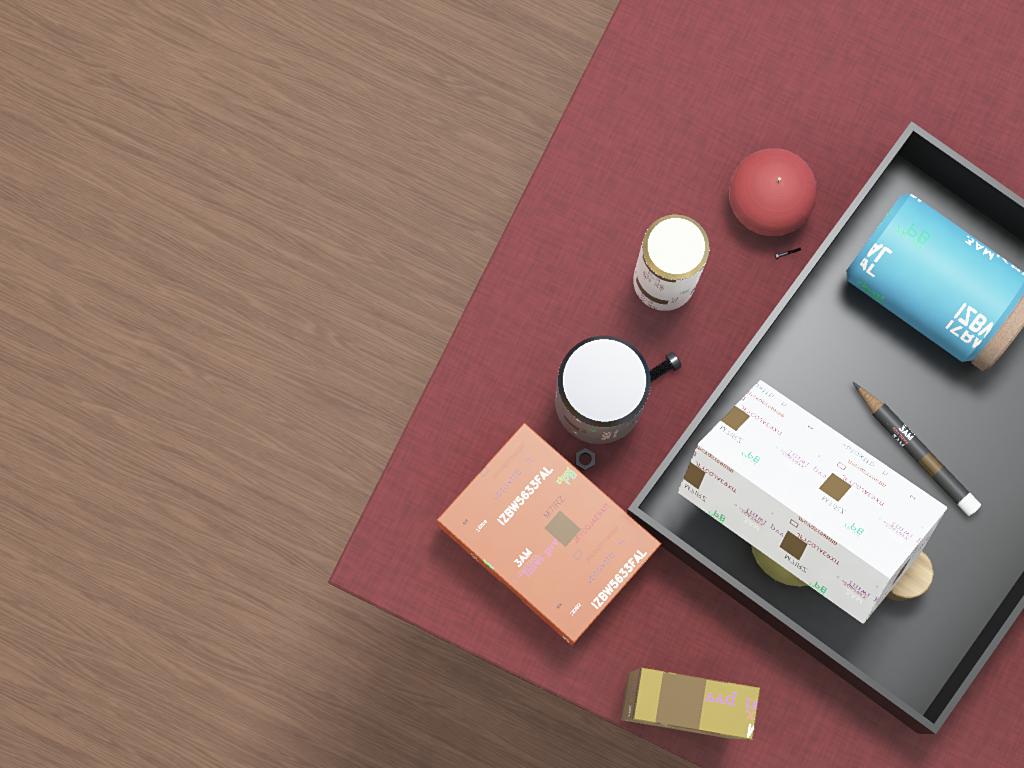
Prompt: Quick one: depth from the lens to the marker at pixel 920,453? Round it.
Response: About 1.7 m

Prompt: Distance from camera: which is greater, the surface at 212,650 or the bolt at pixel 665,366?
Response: The surface at 212,650

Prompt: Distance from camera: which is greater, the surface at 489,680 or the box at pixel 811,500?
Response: The surface at 489,680

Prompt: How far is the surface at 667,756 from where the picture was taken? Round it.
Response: About 2.4 m

